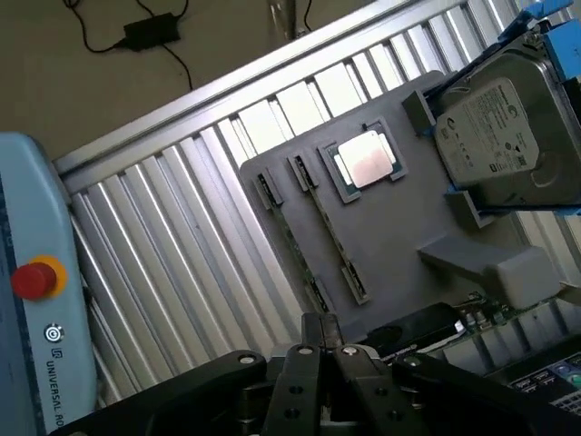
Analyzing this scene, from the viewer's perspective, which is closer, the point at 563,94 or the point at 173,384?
the point at 173,384

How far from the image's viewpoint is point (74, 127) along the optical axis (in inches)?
47.69

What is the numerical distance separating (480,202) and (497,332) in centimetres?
14.0

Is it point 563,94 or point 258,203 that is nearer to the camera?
point 563,94

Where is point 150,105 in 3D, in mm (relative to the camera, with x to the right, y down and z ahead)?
(-471, -393, 1199)

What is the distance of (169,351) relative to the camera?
0.347 meters

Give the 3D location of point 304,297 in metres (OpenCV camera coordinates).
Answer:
(0.014, 0.072, 0.343)

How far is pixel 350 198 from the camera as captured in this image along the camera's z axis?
1.050 feet

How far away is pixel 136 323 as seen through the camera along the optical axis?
0.347 metres

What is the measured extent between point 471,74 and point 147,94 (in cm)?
118.0

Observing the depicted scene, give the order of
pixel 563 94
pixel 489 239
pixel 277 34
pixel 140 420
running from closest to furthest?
pixel 140 420
pixel 563 94
pixel 489 239
pixel 277 34

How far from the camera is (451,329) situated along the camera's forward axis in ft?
0.853

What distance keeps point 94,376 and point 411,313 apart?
11.17 inches

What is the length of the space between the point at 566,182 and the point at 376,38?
0.706 feet

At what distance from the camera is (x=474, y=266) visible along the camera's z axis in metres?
0.231

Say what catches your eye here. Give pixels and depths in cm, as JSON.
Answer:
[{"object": "red button", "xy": [36, 277], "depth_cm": 28.1}, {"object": "grey holder tray", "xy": [408, 213], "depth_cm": 33.1}, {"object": "ram", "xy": [290, 237], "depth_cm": 33.2}]

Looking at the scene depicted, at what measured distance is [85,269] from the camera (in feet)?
1.132

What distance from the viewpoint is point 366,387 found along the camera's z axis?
0.087 meters
